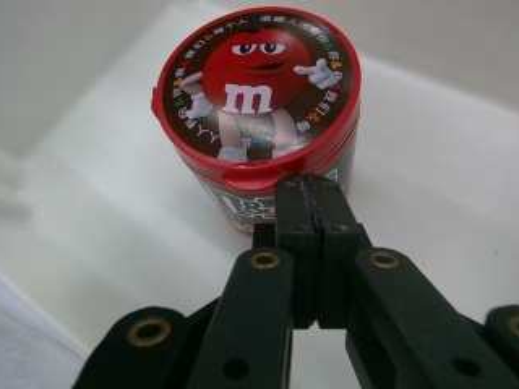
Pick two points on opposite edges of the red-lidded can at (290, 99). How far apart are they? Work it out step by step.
Real size ≈ 5.8 cm
Opposite edges: (181, 154), (359, 65)
Size in the image = √((359 - 181)² + (154 - 65)²) = 199 px
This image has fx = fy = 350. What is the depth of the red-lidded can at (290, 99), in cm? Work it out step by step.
Depth = focal length · real size / size in the image = 350 · 5.8 / 199 = 10.2 cm
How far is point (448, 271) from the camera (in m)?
0.15
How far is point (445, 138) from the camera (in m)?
0.17
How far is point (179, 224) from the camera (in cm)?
17.3
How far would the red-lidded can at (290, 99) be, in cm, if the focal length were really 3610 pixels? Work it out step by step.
Depth = focal length · real size / size in the image = 3610 · 5.8 / 199 = 105.2 cm
